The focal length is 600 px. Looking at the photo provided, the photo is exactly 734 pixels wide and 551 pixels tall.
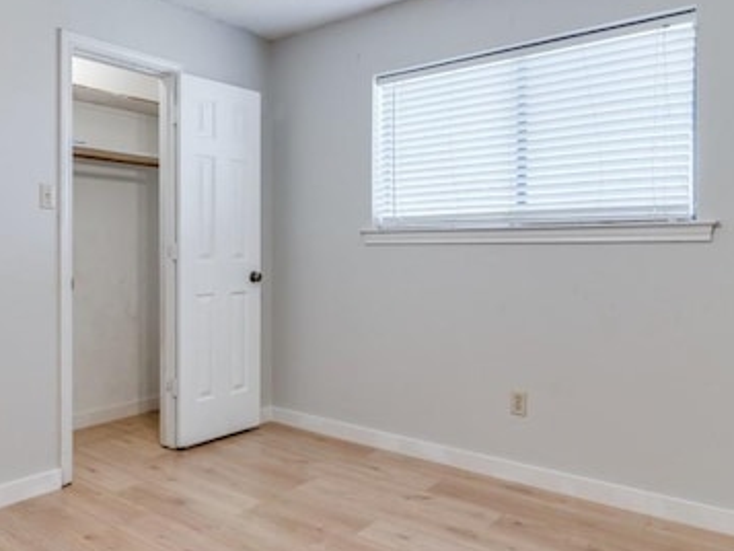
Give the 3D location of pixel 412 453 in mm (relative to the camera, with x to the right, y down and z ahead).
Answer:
(204, 929, 3326)

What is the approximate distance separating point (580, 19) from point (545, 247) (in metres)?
1.01

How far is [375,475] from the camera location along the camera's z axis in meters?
3.02

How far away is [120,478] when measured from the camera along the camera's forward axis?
276 cm

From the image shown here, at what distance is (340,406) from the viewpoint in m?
3.60

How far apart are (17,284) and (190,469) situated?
1.24 meters

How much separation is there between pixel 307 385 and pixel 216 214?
3.90 ft

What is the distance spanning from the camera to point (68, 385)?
263 centimetres

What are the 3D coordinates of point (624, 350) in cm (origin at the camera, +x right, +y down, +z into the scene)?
(104, 31, 280)

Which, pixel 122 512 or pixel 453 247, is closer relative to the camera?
pixel 122 512

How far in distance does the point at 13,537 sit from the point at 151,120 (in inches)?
107

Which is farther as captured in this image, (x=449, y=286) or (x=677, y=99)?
(x=449, y=286)

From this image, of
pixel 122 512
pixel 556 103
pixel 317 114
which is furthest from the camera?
pixel 317 114

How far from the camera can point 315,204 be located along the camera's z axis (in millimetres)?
3648

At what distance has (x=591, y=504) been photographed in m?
2.84

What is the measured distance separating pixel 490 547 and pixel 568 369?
91cm

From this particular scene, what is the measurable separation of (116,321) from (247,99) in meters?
1.66

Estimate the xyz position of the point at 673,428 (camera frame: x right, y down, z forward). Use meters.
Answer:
(1.18, 0.60, 2.72)

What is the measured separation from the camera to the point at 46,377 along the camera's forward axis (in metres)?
2.54

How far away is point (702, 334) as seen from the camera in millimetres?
2652

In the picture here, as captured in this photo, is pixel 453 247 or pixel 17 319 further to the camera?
pixel 453 247

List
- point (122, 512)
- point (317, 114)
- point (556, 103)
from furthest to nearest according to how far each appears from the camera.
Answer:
point (317, 114) → point (556, 103) → point (122, 512)

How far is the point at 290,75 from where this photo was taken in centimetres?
372
